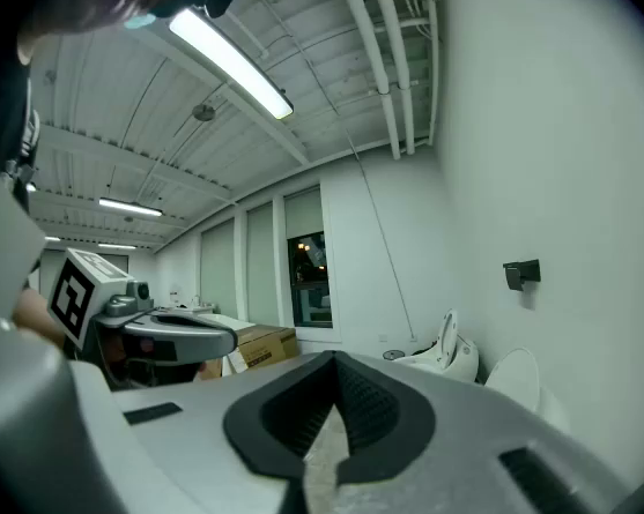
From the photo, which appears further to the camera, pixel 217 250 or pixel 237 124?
pixel 217 250

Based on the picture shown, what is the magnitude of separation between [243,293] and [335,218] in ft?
6.740

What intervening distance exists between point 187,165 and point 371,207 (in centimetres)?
267.9

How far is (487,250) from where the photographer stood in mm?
940

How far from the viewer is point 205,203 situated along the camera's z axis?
321.9cm

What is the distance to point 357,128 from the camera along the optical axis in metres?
1.854

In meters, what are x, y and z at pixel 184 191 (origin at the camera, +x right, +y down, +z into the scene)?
(-2.486, -1.205, 2.647)

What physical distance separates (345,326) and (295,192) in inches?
85.11

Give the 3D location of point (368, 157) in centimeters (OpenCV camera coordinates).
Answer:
(59.1, -132.2, 209.4)

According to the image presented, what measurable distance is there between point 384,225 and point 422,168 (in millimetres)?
858

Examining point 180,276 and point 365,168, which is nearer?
point 365,168

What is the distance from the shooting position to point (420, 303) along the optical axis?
1656mm

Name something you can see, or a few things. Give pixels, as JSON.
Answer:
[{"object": "toilet lid", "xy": [515, 380]}]

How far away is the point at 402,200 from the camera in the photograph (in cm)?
184.7

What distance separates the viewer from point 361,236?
203.8 cm

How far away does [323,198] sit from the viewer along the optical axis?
7.660 ft

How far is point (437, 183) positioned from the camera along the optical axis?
167.1cm

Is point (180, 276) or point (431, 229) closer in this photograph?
point (431, 229)
